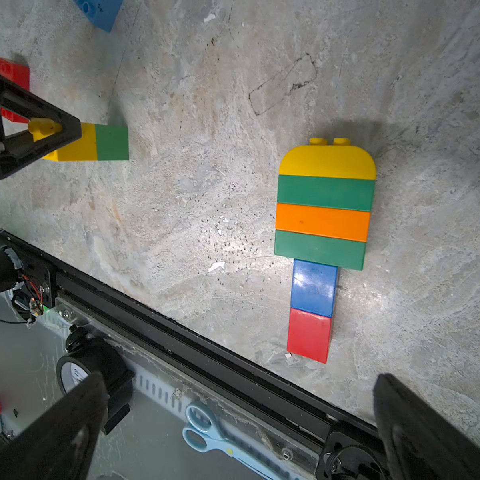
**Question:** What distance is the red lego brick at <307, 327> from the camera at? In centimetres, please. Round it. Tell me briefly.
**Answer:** The red lego brick at <307, 327> lies at roughly 21 cm from the camera.

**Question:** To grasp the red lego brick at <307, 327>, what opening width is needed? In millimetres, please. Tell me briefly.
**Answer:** The red lego brick at <307, 327> has a width of 32 mm.

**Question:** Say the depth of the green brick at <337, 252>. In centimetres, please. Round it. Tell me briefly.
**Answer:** Along the camera's viewing axis, the green brick at <337, 252> is 19 cm out.

